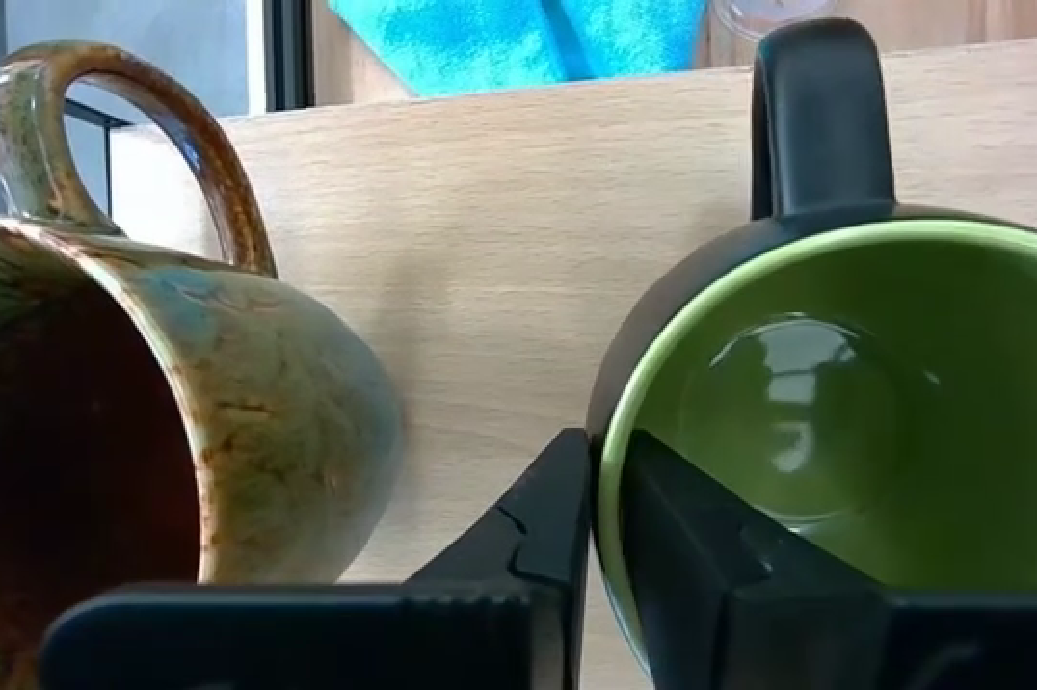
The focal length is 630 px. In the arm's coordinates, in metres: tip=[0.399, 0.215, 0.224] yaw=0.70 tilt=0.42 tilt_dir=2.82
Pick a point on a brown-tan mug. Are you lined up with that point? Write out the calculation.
Brown-tan mug: pixel (110, 386)
Spot straight below the gripper: (655, 414)
Error right in the image ≈ -0.140 m
Error up in the image ≈ 0.009 m
Image right, in the arm's axes = (cos(yaw), sin(yaw)) = (cos(0.70), sin(0.70)) = (0.765, 0.644)
Image up, in the arm's axes = (-sin(yaw), cos(yaw)) = (-0.644, 0.765)
Move = error right × image right + error up × image up = -0.140 × (0.765, 0.644) + 0.009 × (-0.644, 0.765) = (-0.113, -0.083) m
New position = tip + move = (0.399, 0.215) + (-0.113, -0.083) = (0.286, 0.132) m
Distance to move = √((-0.113)² + (-0.083)²) = 0.140 m
Lined up (within 0.02 m)? 0.140 ≥ 0.02, so no
